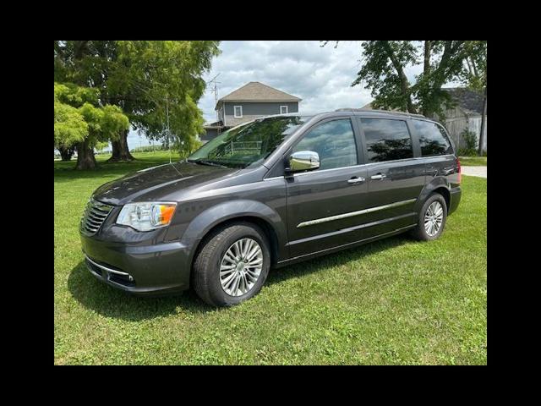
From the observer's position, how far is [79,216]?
6.92m

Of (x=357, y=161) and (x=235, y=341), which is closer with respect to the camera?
(x=235, y=341)

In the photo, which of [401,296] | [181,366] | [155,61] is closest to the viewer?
[181,366]

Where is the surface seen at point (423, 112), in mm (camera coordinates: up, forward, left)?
(5795, 22859, -9875)

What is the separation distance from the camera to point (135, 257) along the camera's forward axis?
9.46ft

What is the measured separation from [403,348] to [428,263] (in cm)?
191

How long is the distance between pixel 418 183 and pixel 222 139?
266 centimetres

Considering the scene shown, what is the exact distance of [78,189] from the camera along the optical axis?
11242 millimetres

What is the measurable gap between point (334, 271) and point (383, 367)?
1606 millimetres

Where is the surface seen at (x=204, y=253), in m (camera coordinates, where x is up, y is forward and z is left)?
(-0.44, 3.09, 0.57)

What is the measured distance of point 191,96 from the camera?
774 inches

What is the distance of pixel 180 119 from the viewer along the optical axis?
1909 centimetres

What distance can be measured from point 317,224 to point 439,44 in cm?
2337

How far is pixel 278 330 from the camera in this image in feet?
9.51

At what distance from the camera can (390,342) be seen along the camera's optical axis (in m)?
2.74

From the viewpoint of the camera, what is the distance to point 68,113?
1464cm

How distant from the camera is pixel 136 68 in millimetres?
17406

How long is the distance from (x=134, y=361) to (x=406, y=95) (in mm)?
23938

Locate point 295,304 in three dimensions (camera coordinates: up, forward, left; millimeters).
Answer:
(-949, 3311, -232)

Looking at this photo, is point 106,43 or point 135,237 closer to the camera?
point 135,237

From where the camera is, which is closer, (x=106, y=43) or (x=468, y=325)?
(x=468, y=325)

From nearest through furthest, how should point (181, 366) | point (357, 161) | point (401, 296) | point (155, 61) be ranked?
point (181, 366)
point (401, 296)
point (357, 161)
point (155, 61)

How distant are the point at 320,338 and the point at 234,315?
791mm
